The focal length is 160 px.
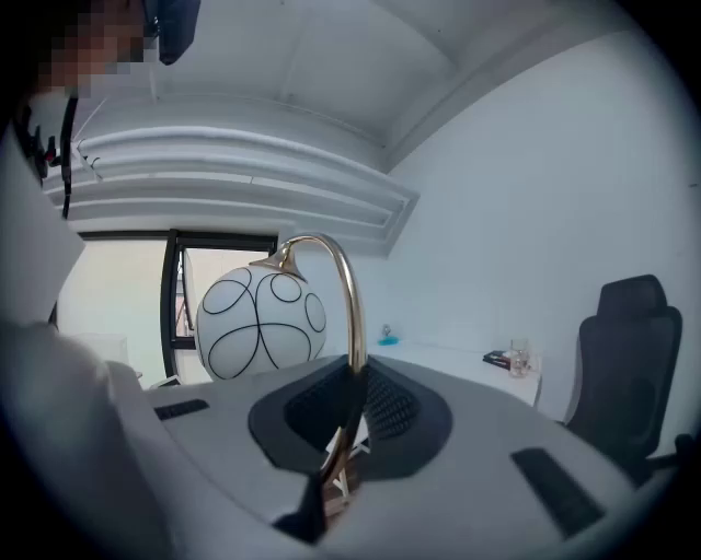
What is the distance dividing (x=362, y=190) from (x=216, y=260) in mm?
1297

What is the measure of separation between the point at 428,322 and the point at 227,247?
1718 millimetres

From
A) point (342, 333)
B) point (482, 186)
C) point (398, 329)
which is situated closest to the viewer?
point (482, 186)

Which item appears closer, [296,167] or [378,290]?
[296,167]

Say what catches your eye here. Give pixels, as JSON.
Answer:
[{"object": "globe", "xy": [261, 323]}]

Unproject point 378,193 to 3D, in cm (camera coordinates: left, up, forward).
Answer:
(-20.8, 69.7, 128.4)

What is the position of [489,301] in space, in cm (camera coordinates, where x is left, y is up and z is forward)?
(-81.5, -14.8, 82.8)

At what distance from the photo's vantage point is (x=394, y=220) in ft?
5.018

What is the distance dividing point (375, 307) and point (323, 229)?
2.763 feet

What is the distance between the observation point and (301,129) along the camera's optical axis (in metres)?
1.308

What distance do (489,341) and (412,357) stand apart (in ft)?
1.625

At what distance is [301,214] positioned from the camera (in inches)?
50.69

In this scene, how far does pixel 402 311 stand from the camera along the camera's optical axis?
144.1cm

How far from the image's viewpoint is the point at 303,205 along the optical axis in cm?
128.1

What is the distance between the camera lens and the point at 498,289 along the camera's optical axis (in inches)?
30.70

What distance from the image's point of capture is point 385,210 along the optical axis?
1564 mm

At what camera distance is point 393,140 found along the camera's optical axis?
1551 millimetres

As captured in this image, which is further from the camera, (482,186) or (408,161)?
(408,161)
